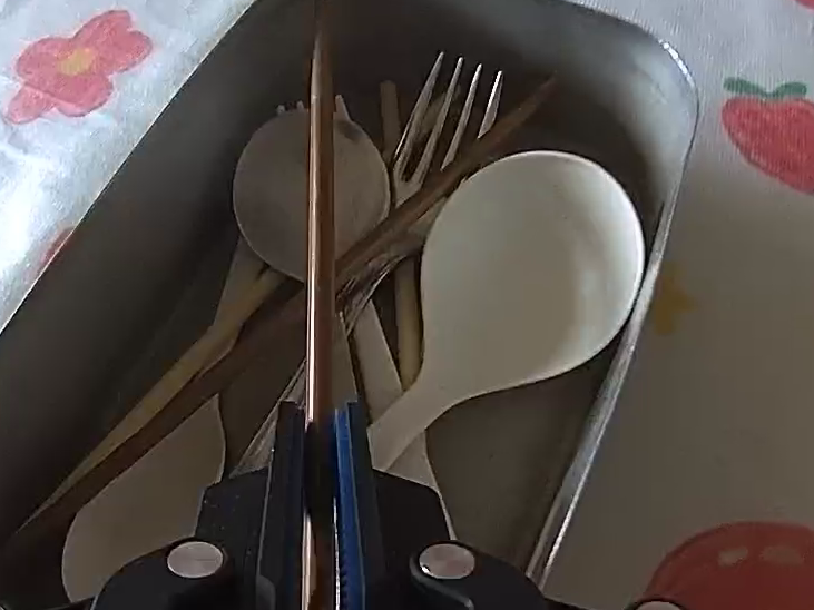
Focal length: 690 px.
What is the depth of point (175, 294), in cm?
19.4
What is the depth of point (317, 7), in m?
0.193
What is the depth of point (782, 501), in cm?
13.9
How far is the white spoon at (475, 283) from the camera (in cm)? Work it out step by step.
Physical size ≈ 4.8 cm
Endpoints: (439, 215), (528, 382)
Size in the image = √((528 - 439)² + (382 - 215)²) = 189 px
Distance = focal length · physical size / size in the image = 690 · 4.8 / 189 = 17.5 cm
